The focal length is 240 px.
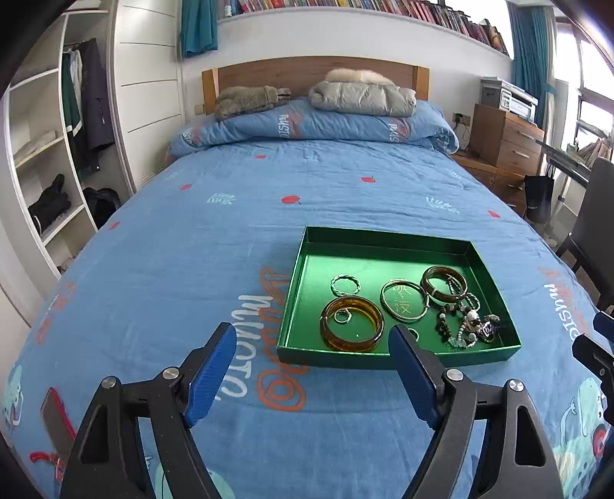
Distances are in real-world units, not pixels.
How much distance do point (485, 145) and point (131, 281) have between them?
2.018 meters

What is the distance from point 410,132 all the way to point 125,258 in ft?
4.139

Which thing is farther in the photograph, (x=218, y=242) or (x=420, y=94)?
(x=420, y=94)

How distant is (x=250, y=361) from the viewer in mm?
239

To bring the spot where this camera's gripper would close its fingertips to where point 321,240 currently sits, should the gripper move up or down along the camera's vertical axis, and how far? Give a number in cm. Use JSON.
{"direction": "up", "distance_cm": 7.0}

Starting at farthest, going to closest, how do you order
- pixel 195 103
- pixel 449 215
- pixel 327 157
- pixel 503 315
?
pixel 195 103
pixel 327 157
pixel 449 215
pixel 503 315

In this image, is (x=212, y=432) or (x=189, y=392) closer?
(x=189, y=392)

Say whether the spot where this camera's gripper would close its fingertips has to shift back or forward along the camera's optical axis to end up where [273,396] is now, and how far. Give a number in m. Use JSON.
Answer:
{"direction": "forward", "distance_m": 0.078}

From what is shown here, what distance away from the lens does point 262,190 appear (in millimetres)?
577

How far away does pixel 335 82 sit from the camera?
0.940m

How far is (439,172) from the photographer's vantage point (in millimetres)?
763

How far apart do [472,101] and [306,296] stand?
6.503 ft

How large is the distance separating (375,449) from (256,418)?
0.120 m

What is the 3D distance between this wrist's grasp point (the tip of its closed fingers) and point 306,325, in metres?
0.150

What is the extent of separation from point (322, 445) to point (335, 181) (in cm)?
59.7

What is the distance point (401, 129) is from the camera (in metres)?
0.990

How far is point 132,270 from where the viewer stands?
359 mm

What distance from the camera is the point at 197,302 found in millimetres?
303

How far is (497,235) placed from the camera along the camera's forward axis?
435 millimetres

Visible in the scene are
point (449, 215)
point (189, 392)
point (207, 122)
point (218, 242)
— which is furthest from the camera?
point (207, 122)

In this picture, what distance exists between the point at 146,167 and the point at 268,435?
151.4cm

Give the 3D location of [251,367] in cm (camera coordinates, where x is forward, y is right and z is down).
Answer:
(23.3, -6.6, 11.5)

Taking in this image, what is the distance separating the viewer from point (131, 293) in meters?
0.315

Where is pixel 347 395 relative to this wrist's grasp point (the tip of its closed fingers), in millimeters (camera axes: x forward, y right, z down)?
(78, 36, 100)

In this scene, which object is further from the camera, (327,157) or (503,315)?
(327,157)

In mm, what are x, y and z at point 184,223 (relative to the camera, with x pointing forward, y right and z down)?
(472, -288, -86)

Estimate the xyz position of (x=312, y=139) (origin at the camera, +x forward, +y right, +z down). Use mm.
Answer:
(1033, 1, -590)
